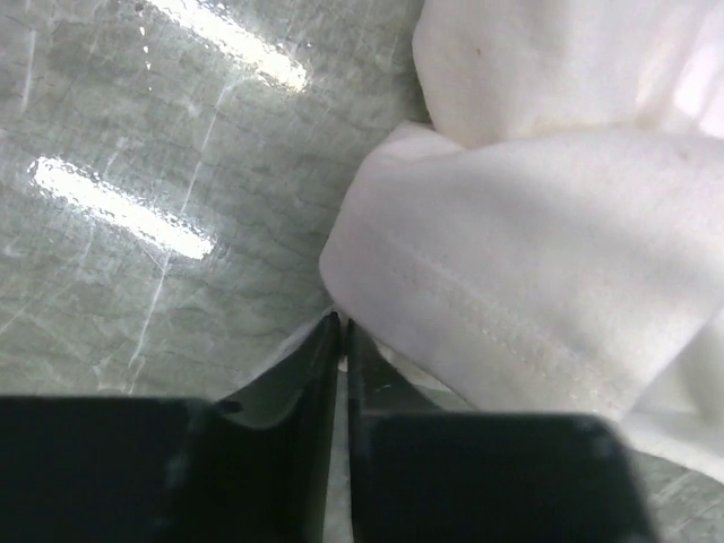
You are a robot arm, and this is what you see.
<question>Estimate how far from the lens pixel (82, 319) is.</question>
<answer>approximately 13.7 cm</answer>
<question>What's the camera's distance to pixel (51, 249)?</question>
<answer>approximately 13.0 cm</answer>
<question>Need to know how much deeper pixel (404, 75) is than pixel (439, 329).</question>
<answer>approximately 3.0 cm</answer>
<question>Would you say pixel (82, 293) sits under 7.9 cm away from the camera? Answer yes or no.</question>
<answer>no</answer>
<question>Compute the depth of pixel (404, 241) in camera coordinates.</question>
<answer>approximately 10.5 cm</answer>
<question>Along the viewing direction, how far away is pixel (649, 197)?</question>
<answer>approximately 9.1 cm</answer>
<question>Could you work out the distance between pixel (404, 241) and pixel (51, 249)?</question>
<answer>approximately 10.5 cm</answer>
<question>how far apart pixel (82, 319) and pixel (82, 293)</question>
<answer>approximately 0.9 cm</answer>
